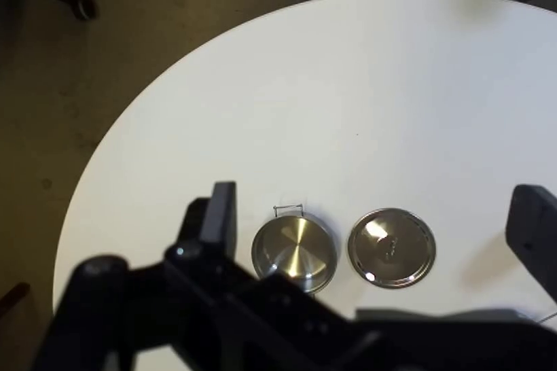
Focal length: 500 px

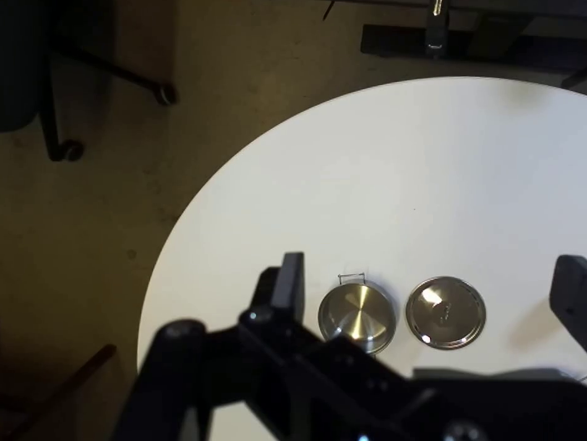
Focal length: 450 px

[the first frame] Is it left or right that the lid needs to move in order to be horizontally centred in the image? Left
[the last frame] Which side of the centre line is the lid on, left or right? Right
